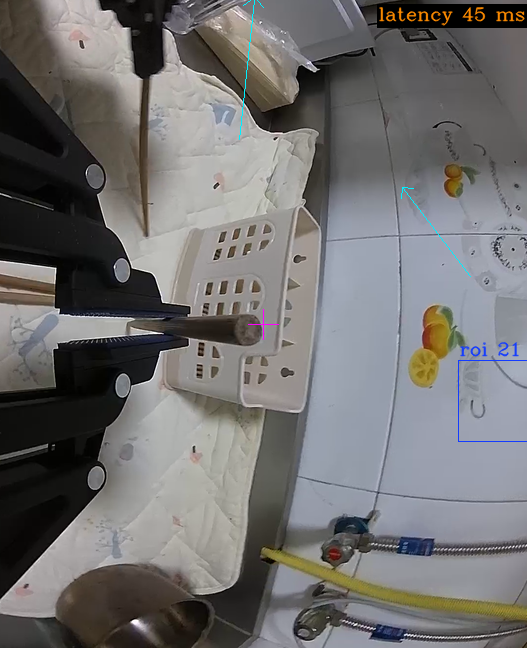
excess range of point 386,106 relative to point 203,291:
12 centimetres
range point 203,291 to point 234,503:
27 centimetres
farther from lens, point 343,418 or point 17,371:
point 343,418
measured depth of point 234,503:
35 centimetres
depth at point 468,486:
25 centimetres
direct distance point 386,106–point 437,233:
30 centimetres
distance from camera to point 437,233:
34 centimetres
